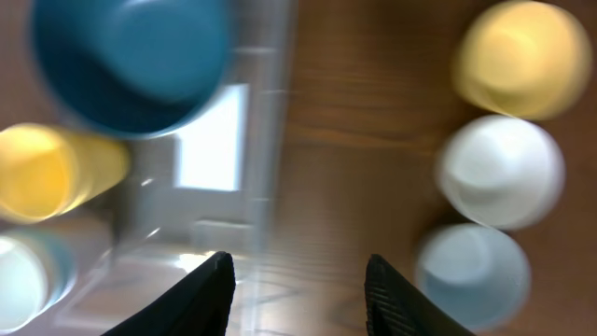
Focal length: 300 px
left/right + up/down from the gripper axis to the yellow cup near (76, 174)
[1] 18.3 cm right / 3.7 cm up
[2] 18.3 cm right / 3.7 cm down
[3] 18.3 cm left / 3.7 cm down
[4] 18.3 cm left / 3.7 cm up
[3] 18.3 cm left / 3.7 cm down
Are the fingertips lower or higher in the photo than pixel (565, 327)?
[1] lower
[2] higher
[2] higher
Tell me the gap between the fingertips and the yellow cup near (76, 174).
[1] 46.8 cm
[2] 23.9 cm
[2] 23.9 cm
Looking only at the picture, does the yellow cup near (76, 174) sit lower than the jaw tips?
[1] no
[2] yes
[1] no
